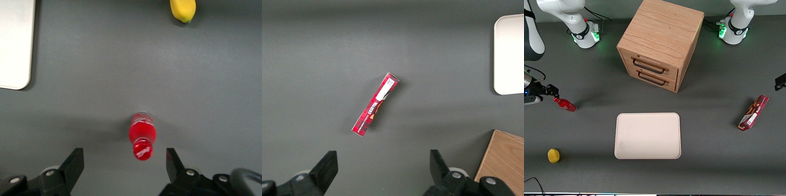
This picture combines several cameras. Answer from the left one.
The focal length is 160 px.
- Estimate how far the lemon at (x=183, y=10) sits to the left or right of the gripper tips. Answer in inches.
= right: 4.6
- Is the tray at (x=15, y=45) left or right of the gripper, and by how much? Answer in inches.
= left: 11.3
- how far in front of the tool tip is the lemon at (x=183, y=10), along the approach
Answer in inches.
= 8.4
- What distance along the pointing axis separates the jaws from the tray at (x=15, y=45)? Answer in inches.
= 10.2
